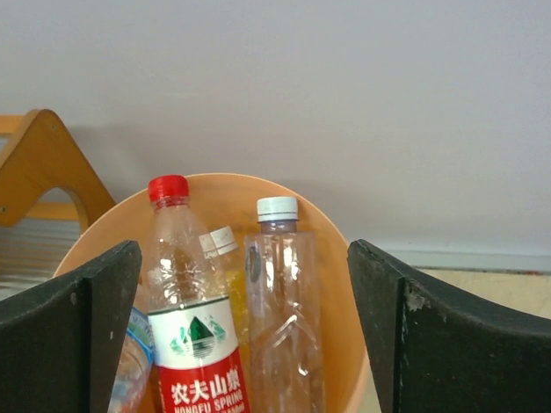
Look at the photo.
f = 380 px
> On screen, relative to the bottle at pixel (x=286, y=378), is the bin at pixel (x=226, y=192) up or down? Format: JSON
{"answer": "up"}
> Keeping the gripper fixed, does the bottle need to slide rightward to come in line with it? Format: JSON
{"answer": false}
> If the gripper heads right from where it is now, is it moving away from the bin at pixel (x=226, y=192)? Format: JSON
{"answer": true}
